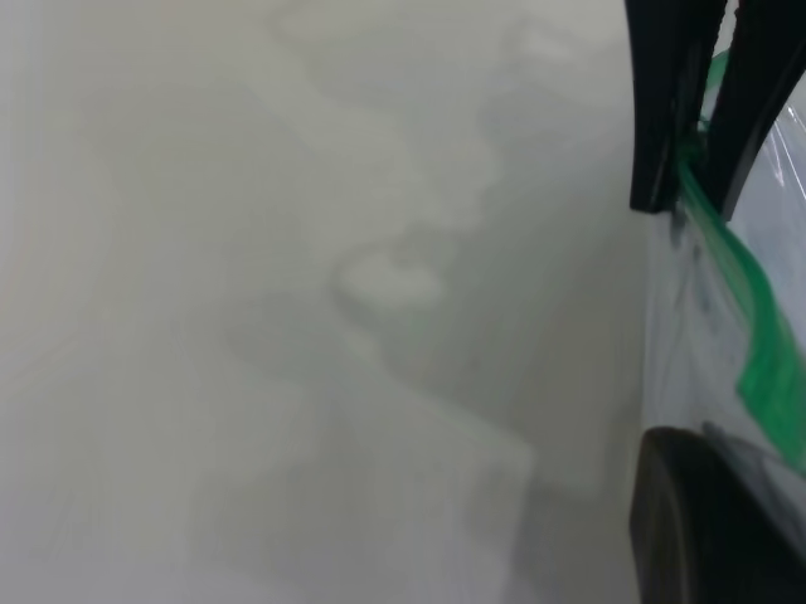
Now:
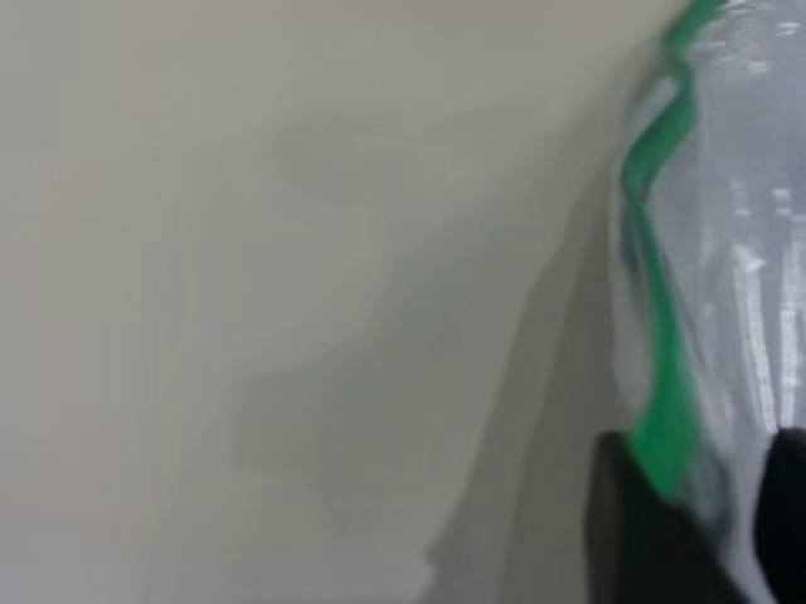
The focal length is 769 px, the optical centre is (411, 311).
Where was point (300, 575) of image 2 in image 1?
out of view
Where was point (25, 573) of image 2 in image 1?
out of view
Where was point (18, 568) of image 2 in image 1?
out of view
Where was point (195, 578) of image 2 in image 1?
out of view
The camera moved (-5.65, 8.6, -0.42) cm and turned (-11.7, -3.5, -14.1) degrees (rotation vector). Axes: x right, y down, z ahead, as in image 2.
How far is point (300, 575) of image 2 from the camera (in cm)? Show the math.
Match in image 1: out of view, so can't triangulate
Estimated depth ≈ 21.9 cm
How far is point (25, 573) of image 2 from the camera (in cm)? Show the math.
Match in image 1: out of view, so can't triangulate
Estimated depth ≈ 21.6 cm
